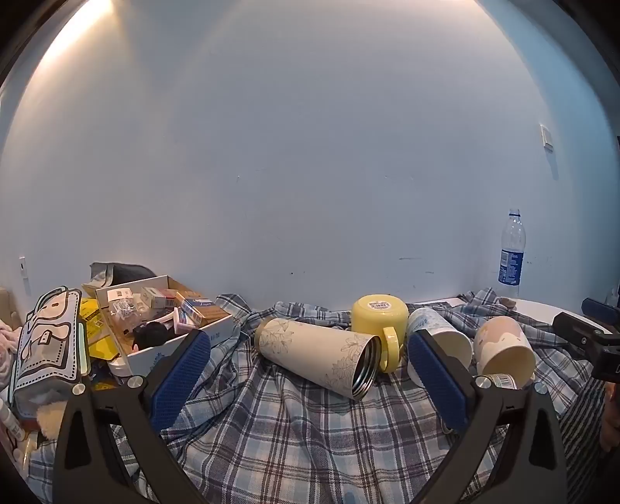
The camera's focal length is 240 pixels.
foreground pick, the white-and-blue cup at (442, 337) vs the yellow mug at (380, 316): white-and-blue cup
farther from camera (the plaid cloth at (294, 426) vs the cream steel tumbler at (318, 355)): cream steel tumbler
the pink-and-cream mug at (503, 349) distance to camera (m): 0.196
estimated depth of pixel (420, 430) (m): 0.193
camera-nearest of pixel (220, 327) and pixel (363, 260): pixel (220, 327)
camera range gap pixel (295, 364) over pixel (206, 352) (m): 0.178
